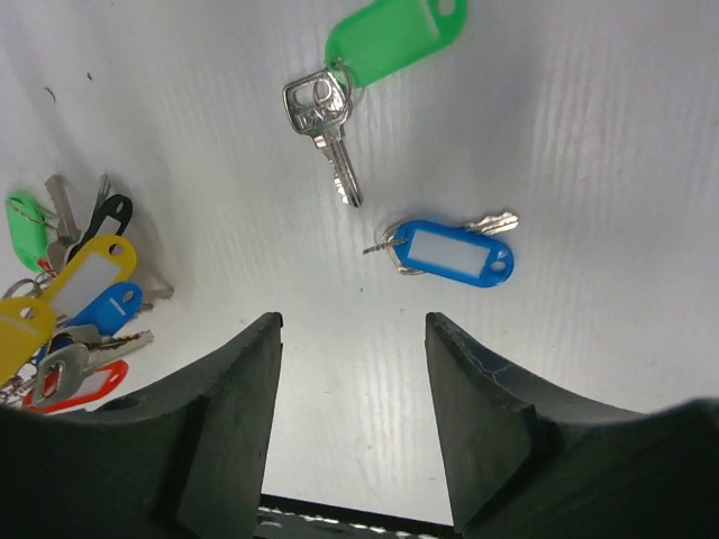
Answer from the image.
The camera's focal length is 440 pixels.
Measured from the fingertips, the blue tag at 461,255 is 5.6 centimeters away.
Measured from the fingertips, the green tag at 26,218 is 18.4 centimeters away.
Measured from the fingertips, the yellow tag at 106,261 is 11.4 centimeters away.
